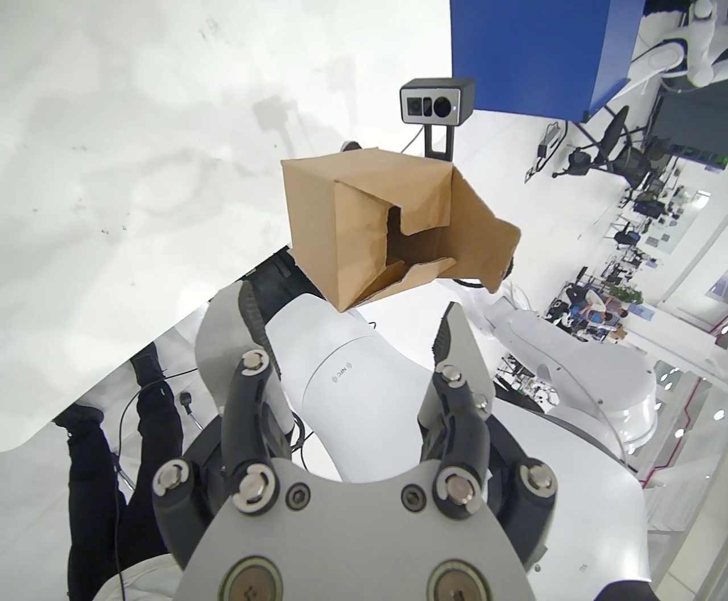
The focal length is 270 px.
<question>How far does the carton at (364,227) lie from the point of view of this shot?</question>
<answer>0.17 meters.</answer>
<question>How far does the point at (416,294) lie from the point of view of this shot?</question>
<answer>2.40 meters.</answer>
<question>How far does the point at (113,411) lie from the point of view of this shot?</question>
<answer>1.09 meters.</answer>
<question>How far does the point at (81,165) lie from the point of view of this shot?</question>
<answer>0.26 meters.</answer>
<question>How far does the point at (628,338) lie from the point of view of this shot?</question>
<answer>5.52 meters.</answer>
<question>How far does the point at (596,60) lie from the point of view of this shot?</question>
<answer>0.60 meters.</answer>
